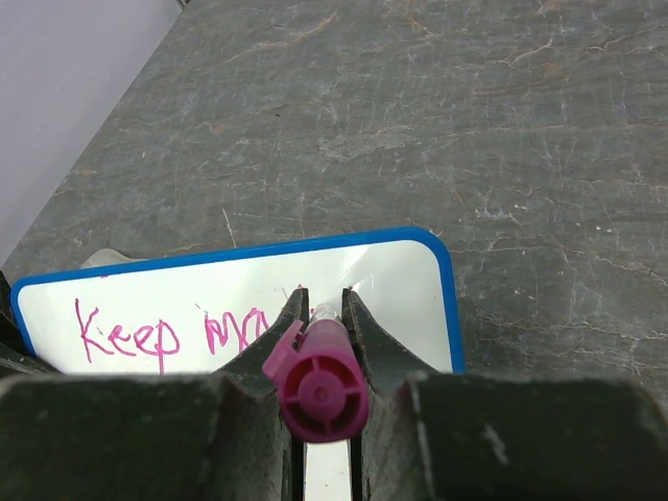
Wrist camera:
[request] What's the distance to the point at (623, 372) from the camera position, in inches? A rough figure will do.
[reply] That's 10 in.
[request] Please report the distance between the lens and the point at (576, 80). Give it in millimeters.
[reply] Depth: 363 mm.
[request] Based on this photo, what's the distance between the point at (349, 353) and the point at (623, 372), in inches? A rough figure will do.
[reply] Close to 11 in.
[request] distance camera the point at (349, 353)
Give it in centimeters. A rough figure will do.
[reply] That's 8 cm.
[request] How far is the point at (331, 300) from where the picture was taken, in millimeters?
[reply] It's 213 mm away.
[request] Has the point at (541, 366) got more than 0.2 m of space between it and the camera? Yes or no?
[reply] Yes
